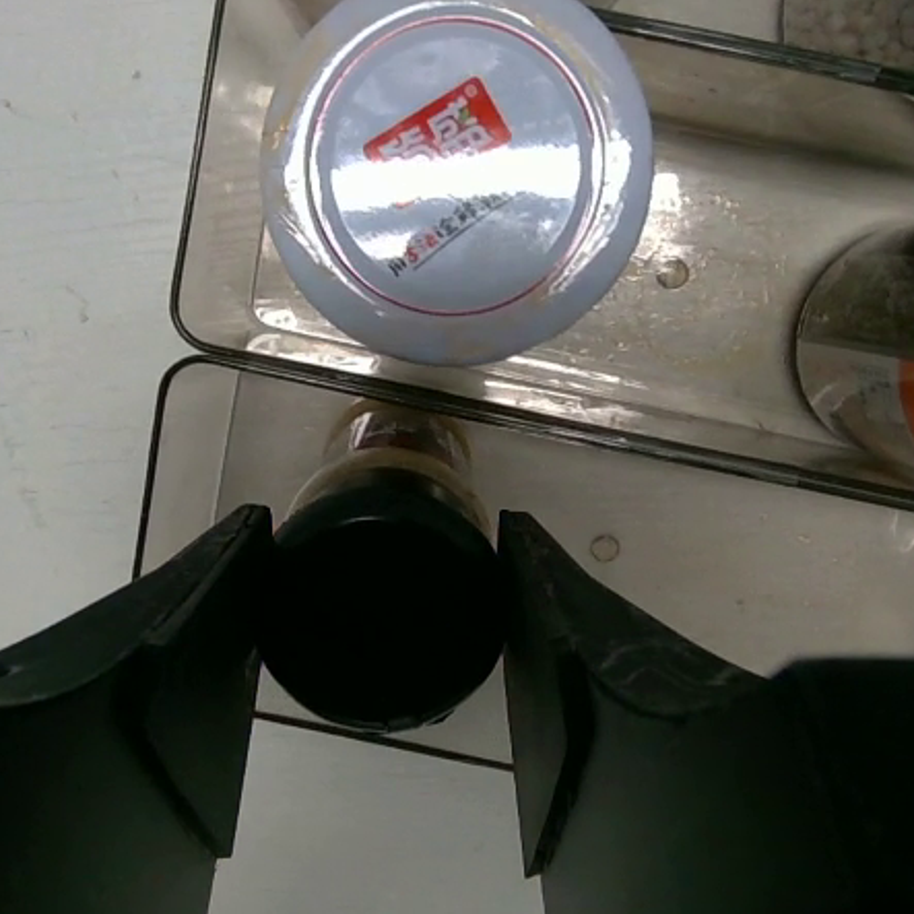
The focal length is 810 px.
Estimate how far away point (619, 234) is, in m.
0.125
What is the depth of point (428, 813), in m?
0.250
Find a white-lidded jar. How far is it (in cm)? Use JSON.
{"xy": [459, 151], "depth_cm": 12.3}
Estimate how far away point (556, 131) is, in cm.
12.2
